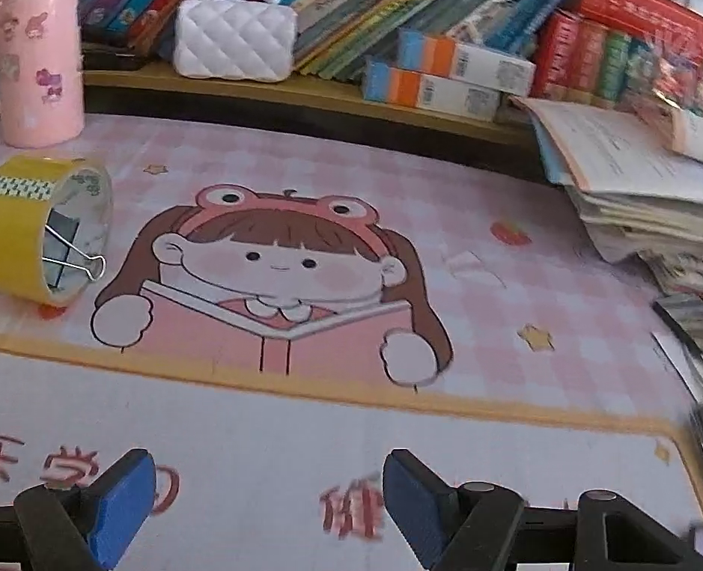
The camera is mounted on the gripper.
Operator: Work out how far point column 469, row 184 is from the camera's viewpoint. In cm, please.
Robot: 53.7
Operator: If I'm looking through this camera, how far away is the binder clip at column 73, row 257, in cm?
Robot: 30.3
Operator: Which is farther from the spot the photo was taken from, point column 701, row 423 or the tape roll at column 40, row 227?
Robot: point column 701, row 423
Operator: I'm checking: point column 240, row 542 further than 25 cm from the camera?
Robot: no
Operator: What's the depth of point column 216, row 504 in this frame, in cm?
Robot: 21.3
